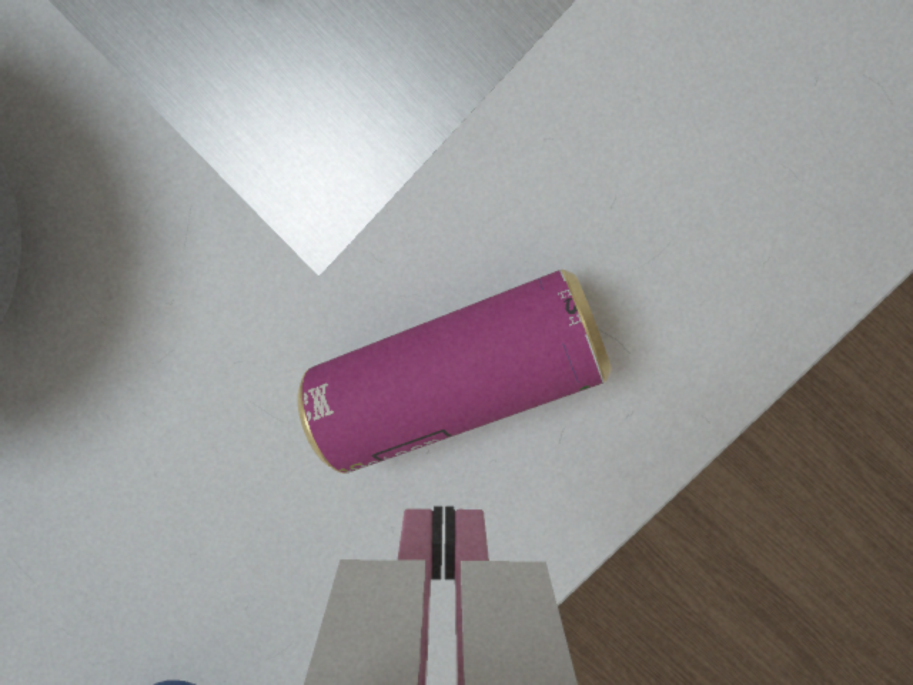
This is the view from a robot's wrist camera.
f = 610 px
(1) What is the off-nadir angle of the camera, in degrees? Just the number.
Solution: 11
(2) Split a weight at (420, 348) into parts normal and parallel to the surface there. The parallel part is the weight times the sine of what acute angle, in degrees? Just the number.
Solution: 43
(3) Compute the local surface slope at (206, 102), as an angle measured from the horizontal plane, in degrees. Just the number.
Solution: 0
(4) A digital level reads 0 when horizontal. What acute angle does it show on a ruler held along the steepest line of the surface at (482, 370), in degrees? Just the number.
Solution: 2
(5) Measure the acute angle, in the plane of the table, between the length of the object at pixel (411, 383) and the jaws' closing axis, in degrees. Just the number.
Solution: 23
